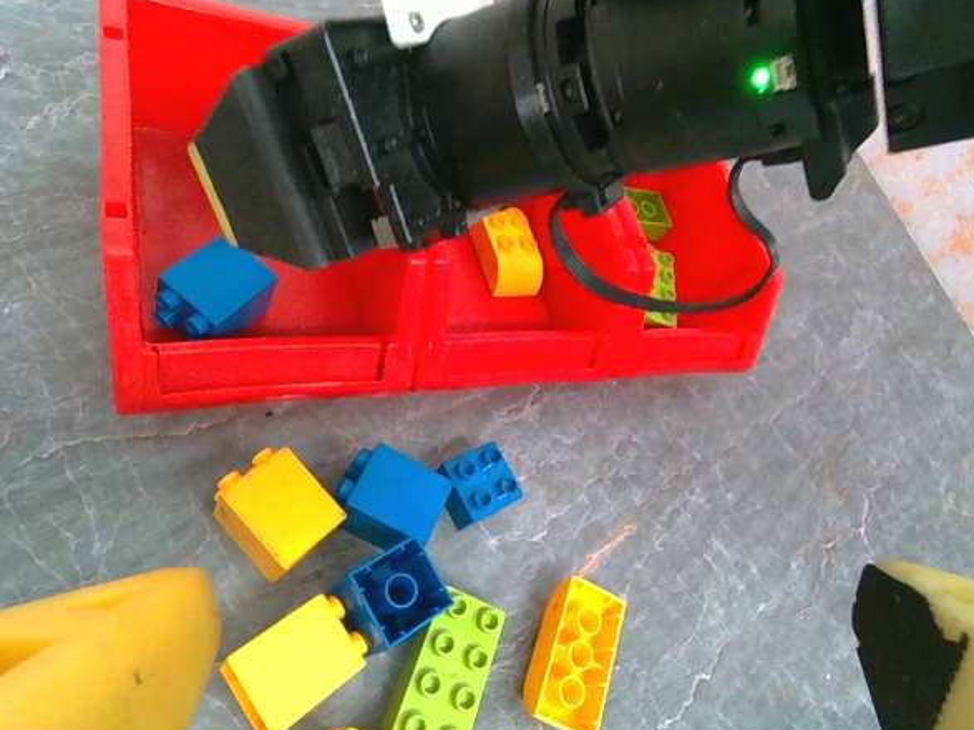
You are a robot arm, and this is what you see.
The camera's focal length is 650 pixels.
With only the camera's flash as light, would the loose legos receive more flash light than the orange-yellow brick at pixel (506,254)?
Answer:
yes
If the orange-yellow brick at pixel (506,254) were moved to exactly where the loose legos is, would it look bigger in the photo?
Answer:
yes
